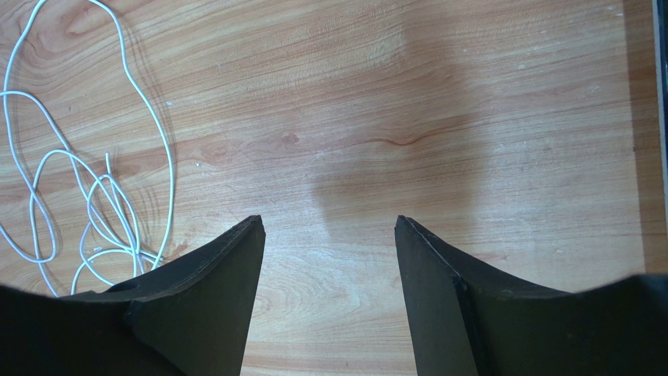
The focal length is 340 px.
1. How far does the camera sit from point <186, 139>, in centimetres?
20.2 centimetres, roughly.
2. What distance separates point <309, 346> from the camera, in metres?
It's roughly 0.204 metres from the lens.
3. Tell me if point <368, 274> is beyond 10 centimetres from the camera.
Yes
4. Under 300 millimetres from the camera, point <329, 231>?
Yes
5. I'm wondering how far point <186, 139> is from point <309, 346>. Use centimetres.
Around 14.6 centimetres, point to point.
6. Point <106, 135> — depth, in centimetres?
22.1 centimetres, roughly.
